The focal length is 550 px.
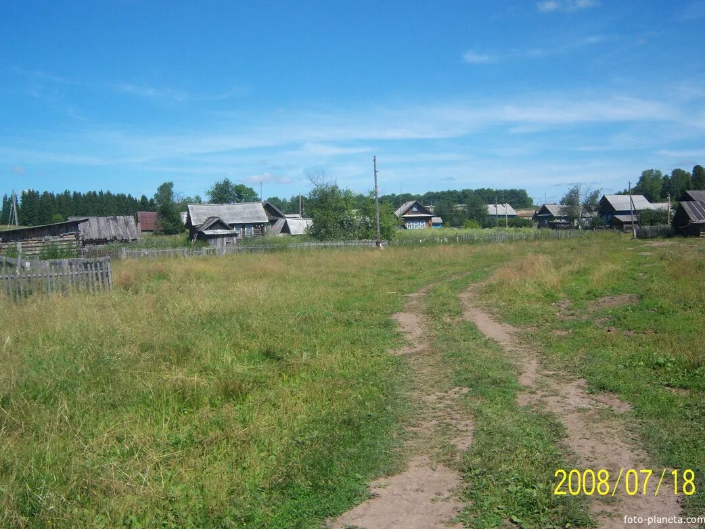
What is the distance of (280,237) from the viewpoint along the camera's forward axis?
54734 millimetres

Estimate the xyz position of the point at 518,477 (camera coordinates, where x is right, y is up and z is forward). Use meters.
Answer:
(1.35, -1.73, 4.49)

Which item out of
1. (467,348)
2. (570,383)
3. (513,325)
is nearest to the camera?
(570,383)

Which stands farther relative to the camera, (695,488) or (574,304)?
(574,304)

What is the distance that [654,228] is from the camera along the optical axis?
53.2 meters

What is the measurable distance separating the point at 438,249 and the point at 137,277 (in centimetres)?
2043

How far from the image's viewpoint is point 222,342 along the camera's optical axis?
30.1ft

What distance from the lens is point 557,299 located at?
13.7 metres

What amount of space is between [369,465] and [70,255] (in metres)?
30.7

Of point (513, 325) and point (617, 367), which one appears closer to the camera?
point (617, 367)

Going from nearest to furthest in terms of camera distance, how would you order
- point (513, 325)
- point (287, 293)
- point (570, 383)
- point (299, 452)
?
1. point (299, 452)
2. point (570, 383)
3. point (513, 325)
4. point (287, 293)

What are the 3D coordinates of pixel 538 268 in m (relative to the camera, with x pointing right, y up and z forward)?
(6.04, -0.12, 17.80)

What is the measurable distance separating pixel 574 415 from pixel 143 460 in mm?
4390

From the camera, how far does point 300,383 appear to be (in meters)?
7.33

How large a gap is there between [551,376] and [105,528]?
571 cm

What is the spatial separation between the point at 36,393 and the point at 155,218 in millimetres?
76848

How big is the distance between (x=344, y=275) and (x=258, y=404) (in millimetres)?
14844

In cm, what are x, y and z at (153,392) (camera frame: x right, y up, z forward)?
(-238, -153, 656)

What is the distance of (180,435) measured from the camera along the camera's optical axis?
550 cm

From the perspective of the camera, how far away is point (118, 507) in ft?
13.5

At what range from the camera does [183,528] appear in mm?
4009

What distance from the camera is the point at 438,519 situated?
13.2ft

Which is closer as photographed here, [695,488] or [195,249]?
[695,488]
